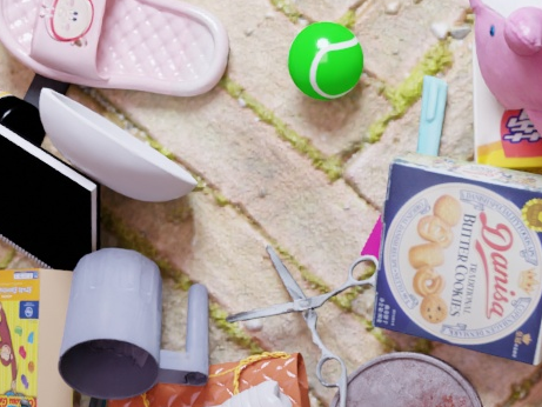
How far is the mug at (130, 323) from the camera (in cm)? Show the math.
Endpoints: (121, 248), (121, 399)
True size ≈ 12.9 cm
Size in pixels = 399 − 248 = 151 px
Focal length ≈ 1080 px
Distance = focal length × true size / size in pixels = 1080 × 12.9 / 151 = 92.3 cm
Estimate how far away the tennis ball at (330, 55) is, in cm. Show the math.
Endpoints: (326, 21), (326, 99)
True size ≈ 6.7 cm
Size in pixels = 99 − 21 = 78 px
Distance = focal length × true size / size in pixels = 1080 × 6.7 / 78 = 92.8 cm
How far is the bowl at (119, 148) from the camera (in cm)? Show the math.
Endpoints: (38, 97), (191, 191)
True size ≈ 15.2 cm
Size in pixels = √((191 − 38)² + (191 − 97)²) = 180 px
Distance = focal length × true size / size in pixels = 1080 × 15.2 / 180 = 91.2 cm
